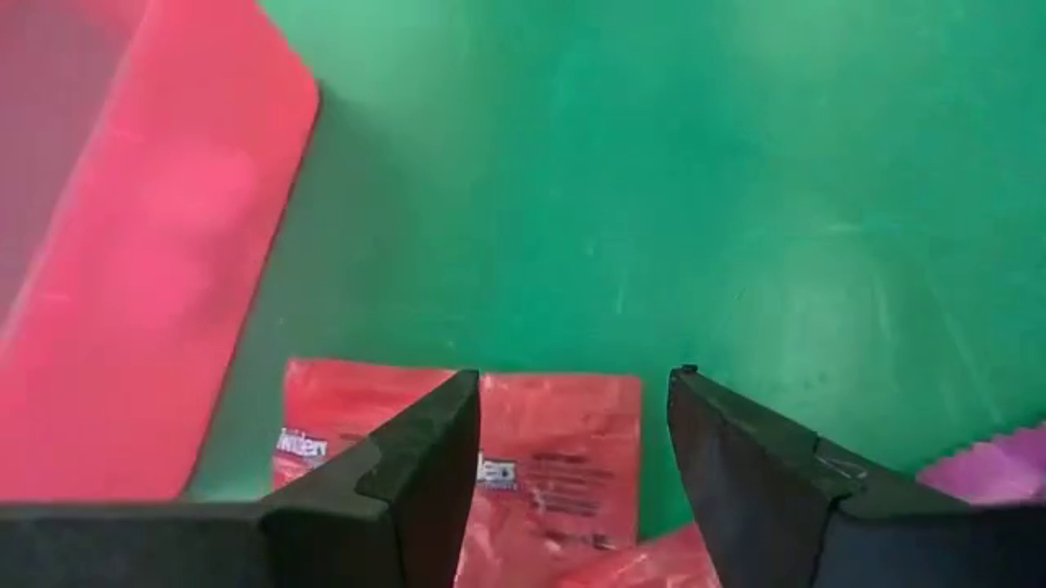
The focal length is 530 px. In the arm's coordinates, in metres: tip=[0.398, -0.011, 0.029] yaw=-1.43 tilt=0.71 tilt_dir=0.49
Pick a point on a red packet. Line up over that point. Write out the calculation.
Red packet: at (556, 466)
Going straight down, the gripper lands at: (600, 406)
Gap right in the picture ≈ -0.012 m
Gap up in the picture ≈ -0.014 m
Picture right, in the arm's axes = (cos(yaw), sin(yaw)) = (cos(-1.43), sin(-1.43)) = (0.140, -0.990)
Picture up, in the arm's axes = (-sin(yaw), cos(yaw)) = (0.990, 0.140)
Move = gap right * picture right + gap up * picture up = -0.012 * (0.140, -0.990) + (-0.014) * (0.990, 0.140) = (-0.016, 0.010) m
Goal = tip + move = (0.398, -0.011) + (-0.016, 0.010) = (0.382, -0.001) m
Distance to move = sqrt((-0.016)^2 + 0.010^2) = 0.019 m
Lined up before the move (within 0.02 m)? 0.019 < 0.02, so yes
